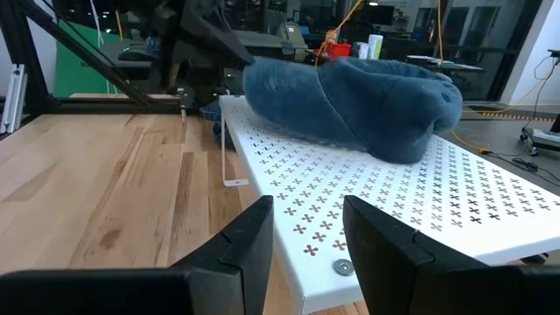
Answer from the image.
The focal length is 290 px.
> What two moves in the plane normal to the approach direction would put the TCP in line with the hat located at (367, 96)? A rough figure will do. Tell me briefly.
Just 6 centimeters to the right and 2 centimeters up.
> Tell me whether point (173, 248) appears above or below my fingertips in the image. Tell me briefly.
Point (173, 248) appears below the fingertips in the image.
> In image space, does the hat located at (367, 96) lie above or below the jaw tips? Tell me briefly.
The hat located at (367, 96) appears above the jaw tips in the picture.
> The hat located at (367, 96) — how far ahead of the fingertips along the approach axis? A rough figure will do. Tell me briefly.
Approximately 15 centimeters.
